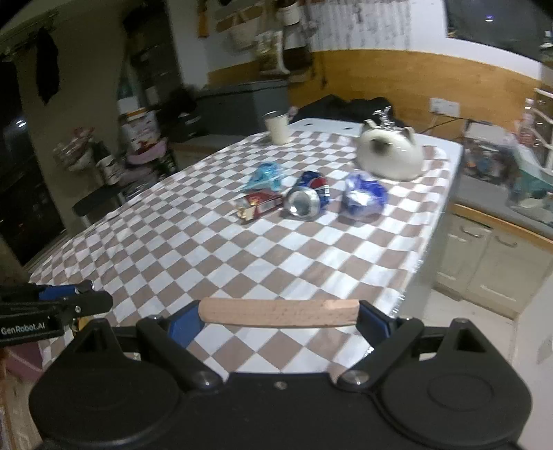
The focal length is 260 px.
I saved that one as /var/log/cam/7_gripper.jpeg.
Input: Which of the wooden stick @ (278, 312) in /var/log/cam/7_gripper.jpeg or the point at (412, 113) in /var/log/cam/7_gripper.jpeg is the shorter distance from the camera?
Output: wooden stick @ (278, 312) in /var/log/cam/7_gripper.jpeg
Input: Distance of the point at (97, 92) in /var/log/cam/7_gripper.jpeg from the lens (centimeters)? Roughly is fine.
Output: 170
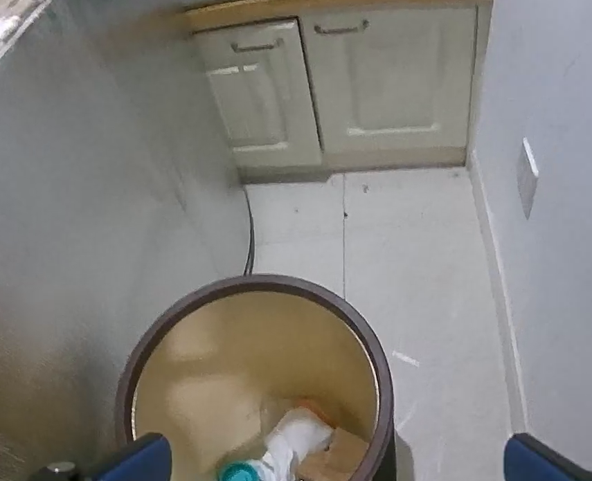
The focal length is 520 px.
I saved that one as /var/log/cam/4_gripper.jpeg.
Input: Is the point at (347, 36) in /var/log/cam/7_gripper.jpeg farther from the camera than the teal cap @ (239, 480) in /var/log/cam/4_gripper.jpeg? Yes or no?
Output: yes
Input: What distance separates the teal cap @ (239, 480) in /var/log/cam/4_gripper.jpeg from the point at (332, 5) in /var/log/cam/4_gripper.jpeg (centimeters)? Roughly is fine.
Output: 81
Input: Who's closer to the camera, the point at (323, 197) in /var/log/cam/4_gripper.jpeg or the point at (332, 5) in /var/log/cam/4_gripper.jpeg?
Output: point at (332, 5) in /var/log/cam/4_gripper.jpeg
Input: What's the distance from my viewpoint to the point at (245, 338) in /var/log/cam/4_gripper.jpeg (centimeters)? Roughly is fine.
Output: 54
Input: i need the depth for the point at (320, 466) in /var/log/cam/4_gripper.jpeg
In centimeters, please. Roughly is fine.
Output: 56
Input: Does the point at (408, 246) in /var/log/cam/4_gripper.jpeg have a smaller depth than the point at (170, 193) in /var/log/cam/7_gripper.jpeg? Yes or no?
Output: no
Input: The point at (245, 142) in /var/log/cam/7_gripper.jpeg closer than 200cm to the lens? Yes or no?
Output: yes
